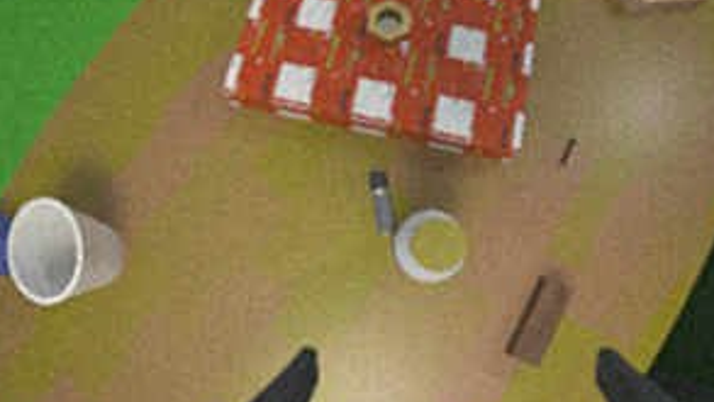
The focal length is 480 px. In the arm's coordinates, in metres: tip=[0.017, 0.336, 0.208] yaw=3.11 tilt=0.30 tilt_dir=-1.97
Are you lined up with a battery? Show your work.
Battery: at (381, 203)
Where the gripper would land: (408, 301)
Gap right in the image ≈ -0.023 m
Gap up in the image ≈ 0.077 m
Image right, in the arm's axes = (cos(yaw), sin(yaw)) = (cos(3.11), sin(3.11)) = (-1.000, 0.032)
Image up, in the arm's axes = (-sin(yaw), cos(yaw)) = (-0.032, -1.000)
Move = gap right × image right + gap up × image up = -0.023 × (-1.000, 0.032) + 0.077 × (-0.032, -1.000) = (0.021, -0.078) m
New position = tip + move = (0.017, 0.336) + (0.021, -0.078) = (0.038, 0.258) m
Length of the move = √(0.021² + (-0.078)²) = 0.081 m
Lined up (within 0.02 m)? 0.081 ≥ 0.02, so no
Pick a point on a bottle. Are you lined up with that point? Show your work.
Bottle: at (430, 247)
Where the gripper would land: (408, 301)
Gap right in the image ≈ 0.003 m
Gap up in the image ≈ 0.042 m
Image right, in the arm's axes = (cos(yaw), sin(yaw)) = (cos(3.11), sin(3.11)) = (-1.000, 0.032)
Image up, in the arm's axes = (-sin(yaw), cos(yaw)) = (-0.032, -1.000)
Move = gap right × image right + gap up × image up = 0.003 × (-1.000, 0.032) + 0.042 × (-0.032, -1.000) = (-0.004, -0.042) m
New position = tip + move = (0.017, 0.336) + (-0.004, -0.042) = (0.013, 0.294) m
Length of the move = √((-0.004)² + (-0.042)²) = 0.042 m
Lined up (within 0.02 m)? 0.042 ≥ 0.02, so no
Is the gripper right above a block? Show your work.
Block: at (539, 320)
Where the gripper would land: (408, 301)
Gap right in the image ≈ 0.101 m
Gap up in the image ≈ -0.014 m
Image right, in the arm's axes = (cos(yaw), sin(yaw)) = (cos(3.11), sin(3.11)) = (-1.000, 0.032)
Image up, in the arm's axes = (-sin(yaw), cos(yaw)) = (-0.032, -1.000)
Move = gap right × image right + gap up × image up = 0.101 × (-1.000, 0.032) + (-0.014) × (-0.032, -1.000) = (-0.101, 0.017) m
New position = tip + move = (0.017, 0.336) + (-0.101, 0.017) = (-0.084, 0.353) m
Length of the move = √((-0.101)² + 0.017²) = 0.102 m
Lined up (within 0.02 m)? 0.102 ≥ 0.02, so no
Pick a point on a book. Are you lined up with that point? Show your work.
Book: at (408, 81)
Where the gripper would land: (408, 301)
Gap right in the image ≈ -0.005 m
Gap up in the image ≈ 0.170 m
Image right, in the arm's axes = (cos(yaw), sin(yaw)) = (cos(3.11), sin(3.11)) = (-1.000, 0.032)
Image up, in the arm's axes = (-sin(yaw), cos(yaw)) = (-0.032, -1.000)
Move = gap right × image right + gap up × image up = -0.005 × (-1.000, 0.032) + 0.170 × (-0.032, -1.000) = (0.000, -0.170) m
New position = tip + move = (0.017, 0.336) + (0.000, -0.170) = (0.017, 0.166) m
Length of the move = √(0.000² + (-0.170)²) = 0.170 m
Lined up (within 0.02 m)? 0.170 ≥ 0.02, so no
